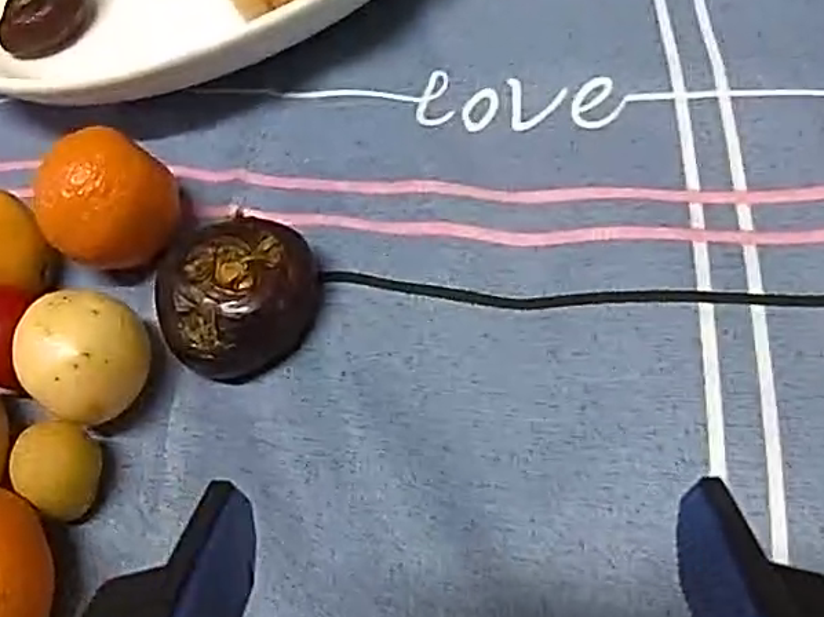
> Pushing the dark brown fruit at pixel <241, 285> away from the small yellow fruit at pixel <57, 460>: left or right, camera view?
Right.
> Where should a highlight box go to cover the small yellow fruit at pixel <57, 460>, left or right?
Left.
